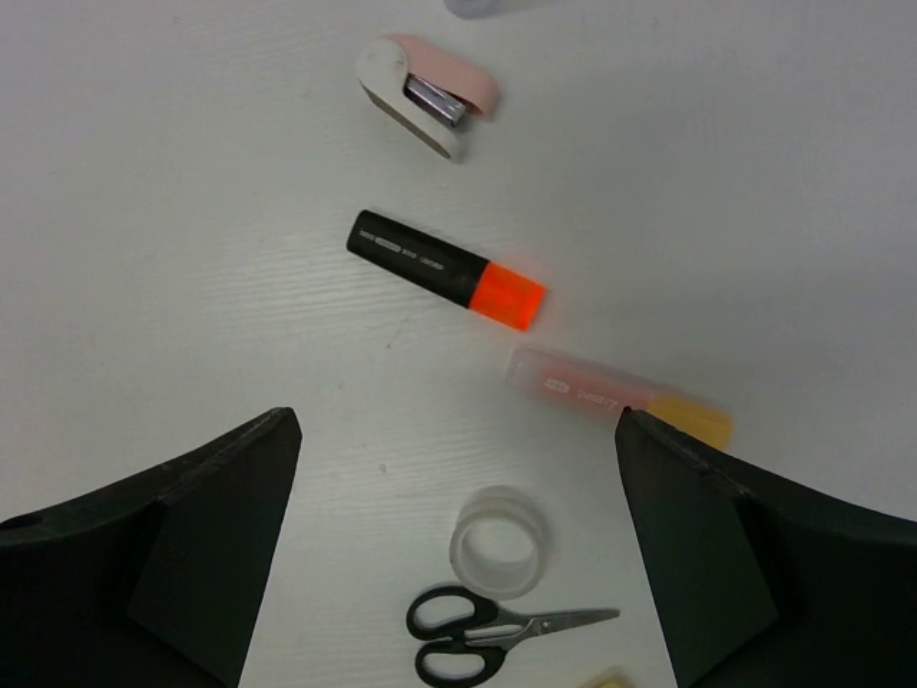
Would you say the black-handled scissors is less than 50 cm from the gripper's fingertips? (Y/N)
Y

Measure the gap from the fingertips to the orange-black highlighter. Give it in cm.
15.2

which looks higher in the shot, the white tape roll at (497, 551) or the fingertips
the fingertips

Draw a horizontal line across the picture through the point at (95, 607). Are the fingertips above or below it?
above

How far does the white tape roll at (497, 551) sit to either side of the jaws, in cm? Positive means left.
-2.4

